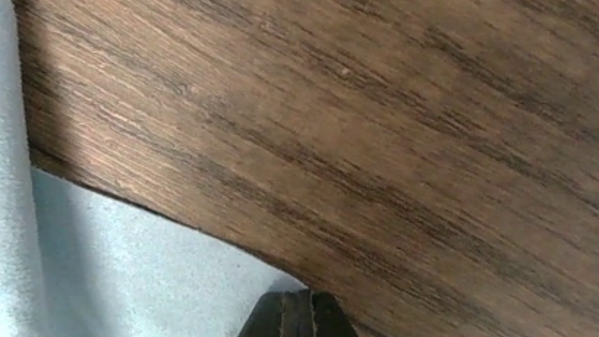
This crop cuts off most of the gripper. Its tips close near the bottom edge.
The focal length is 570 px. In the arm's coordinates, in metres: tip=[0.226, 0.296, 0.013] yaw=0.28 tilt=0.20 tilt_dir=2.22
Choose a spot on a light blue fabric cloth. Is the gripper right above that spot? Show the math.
Light blue fabric cloth: at (21, 320)
Spot straight below the gripper: (297, 322)
Error right in the image ≈ -0.044 m
Error up in the image ≈ 0.004 m
Image right, in the arm's axes = (cos(yaw), sin(yaw)) = (cos(0.28), sin(0.28)) = (0.961, 0.276)
Image up, in the arm's axes = (-sin(yaw), cos(yaw)) = (-0.276, 0.961)
Move = error right * image right + error up * image up = -0.044 * (0.961, 0.276) + 0.004 * (-0.276, 0.961) = (-0.043, -0.008) m
New position = tip + move = (0.226, 0.296) + (-0.043, -0.008) = (0.183, 0.288) m
Distance to move = sqrt((-0.043)^2 + (-0.008)^2) = 0.044 m
Lined up (within 0.02 m)? 0.044 >= 0.02, so no
